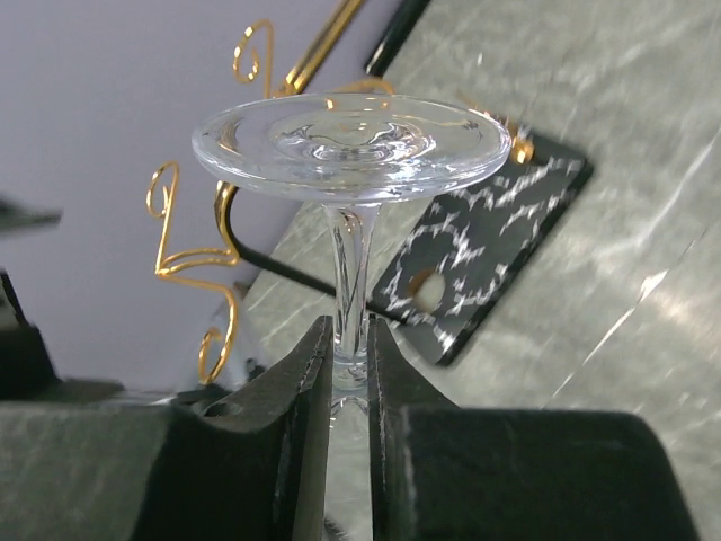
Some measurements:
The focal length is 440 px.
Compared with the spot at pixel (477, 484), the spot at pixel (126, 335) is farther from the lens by 76 cm.
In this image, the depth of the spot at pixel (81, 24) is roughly 52 cm.
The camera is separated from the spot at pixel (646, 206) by 38 cm.
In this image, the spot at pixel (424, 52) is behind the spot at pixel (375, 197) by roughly 54 cm.
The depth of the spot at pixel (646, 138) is 40 cm.
